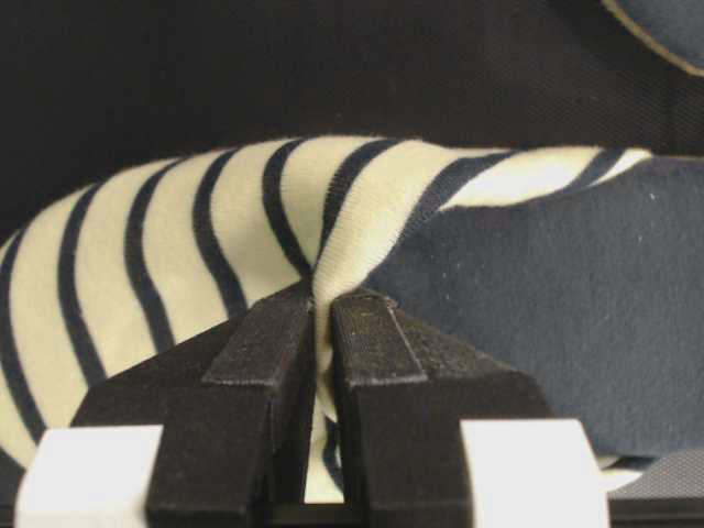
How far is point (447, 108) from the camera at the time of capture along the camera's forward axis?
0.622 ft

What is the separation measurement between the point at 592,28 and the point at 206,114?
0.349 ft

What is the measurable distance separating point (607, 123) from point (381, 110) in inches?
2.39

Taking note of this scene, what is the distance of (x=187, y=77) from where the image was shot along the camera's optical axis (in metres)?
0.20

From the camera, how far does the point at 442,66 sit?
0.611 ft

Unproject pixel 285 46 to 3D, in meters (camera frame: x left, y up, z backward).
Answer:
(0.015, 0.058, -0.190)

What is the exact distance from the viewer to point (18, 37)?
0.640 ft

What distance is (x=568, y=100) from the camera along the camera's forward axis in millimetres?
187

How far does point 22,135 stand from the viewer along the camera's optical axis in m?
0.20

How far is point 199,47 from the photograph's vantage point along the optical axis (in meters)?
0.19

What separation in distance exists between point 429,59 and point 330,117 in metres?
0.03

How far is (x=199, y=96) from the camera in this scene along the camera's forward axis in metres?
0.20

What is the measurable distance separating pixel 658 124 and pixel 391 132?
2.80 inches

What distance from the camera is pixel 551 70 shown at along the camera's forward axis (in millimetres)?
185

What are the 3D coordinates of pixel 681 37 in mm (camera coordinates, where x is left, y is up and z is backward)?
(-85, 55, -173)

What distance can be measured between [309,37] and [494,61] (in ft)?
0.16

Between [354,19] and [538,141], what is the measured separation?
2.34 inches

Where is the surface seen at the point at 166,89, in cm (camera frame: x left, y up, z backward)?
(4.8, 4.8, -19.6)
